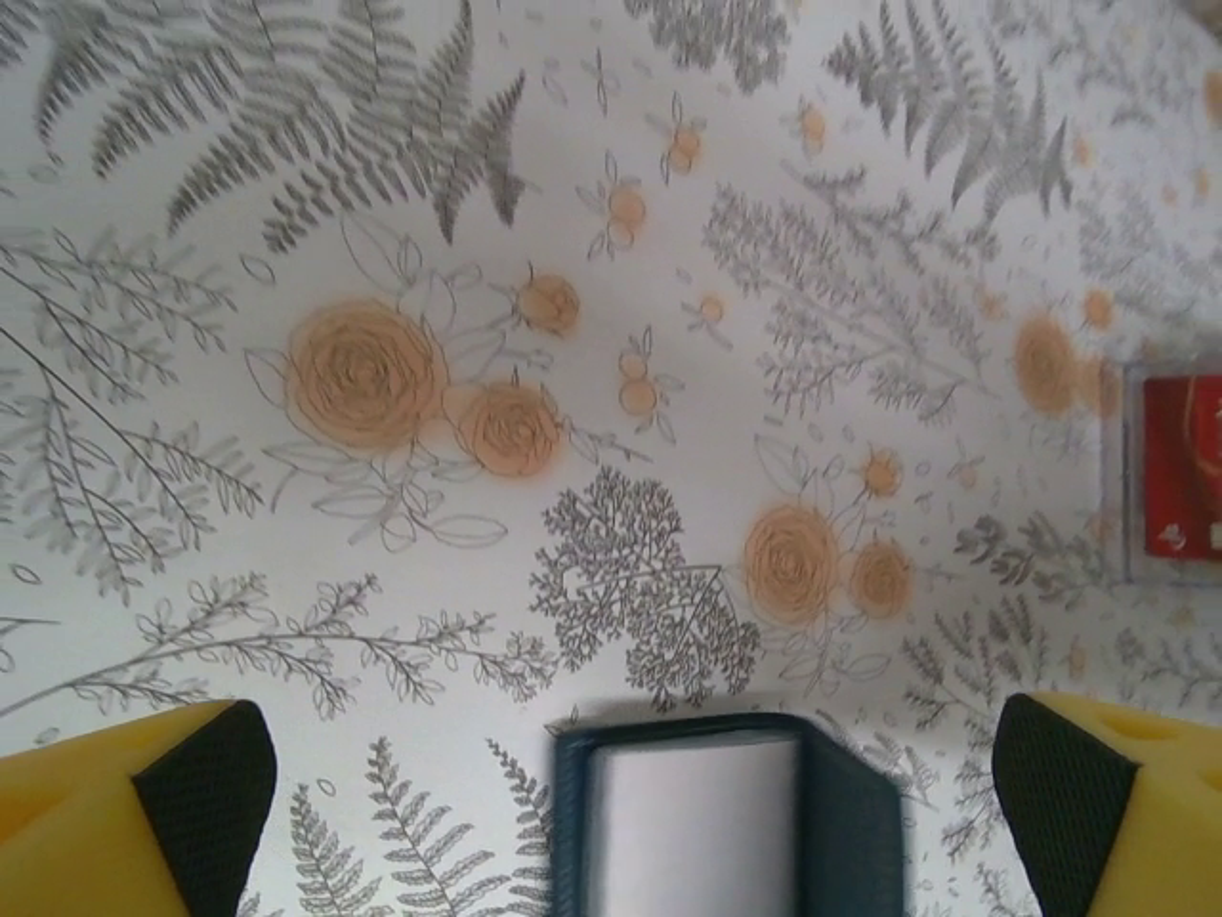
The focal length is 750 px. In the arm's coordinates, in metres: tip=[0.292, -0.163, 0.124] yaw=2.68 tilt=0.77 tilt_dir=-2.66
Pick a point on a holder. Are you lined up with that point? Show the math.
Holder: at (850, 822)
Where the gripper would land if lowered vertically: (415, 655)
Error right in the image ≈ 0.116 m
Error up in the image ≈ -0.052 m
Image right, in the arm's axes = (cos(yaw), sin(yaw)) = (cos(2.68), sin(2.68)) = (-0.895, 0.445)
Image up, in the arm's axes = (-sin(yaw), cos(yaw)) = (-0.445, -0.895)
Move = error right × image right + error up × image up = 0.116 × (-0.895, 0.445) + (-0.052) × (-0.445, -0.895) = (-0.081, 0.098) m
Target = tip + move = (0.292, -0.163) + (-0.081, 0.098) = (0.211, -0.065) m
Length of the move = √((-0.081)² + 0.098²) = 0.127 m
Lined up (within 0.02 m)? 0.127 ≥ 0.02, so no
